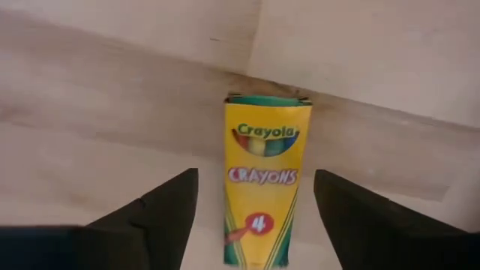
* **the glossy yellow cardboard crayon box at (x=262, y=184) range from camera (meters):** 0.10
